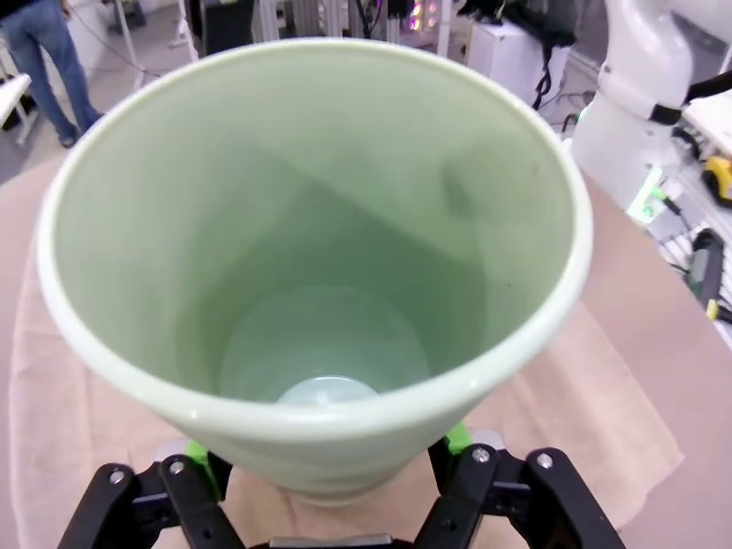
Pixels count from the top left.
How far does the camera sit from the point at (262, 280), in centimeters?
15 cm
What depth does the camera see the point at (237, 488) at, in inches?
7 in
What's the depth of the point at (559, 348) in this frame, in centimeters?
22 cm
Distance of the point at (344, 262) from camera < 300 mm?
Yes
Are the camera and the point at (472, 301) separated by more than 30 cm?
No
